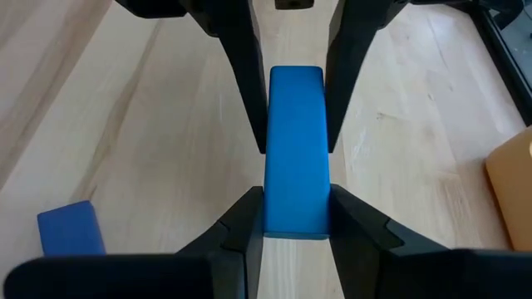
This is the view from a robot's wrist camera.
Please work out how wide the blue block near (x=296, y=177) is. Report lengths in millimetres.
The blue block near (x=296, y=177): about 24 mm.
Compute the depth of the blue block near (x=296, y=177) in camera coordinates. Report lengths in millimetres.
Estimated at 102 mm.
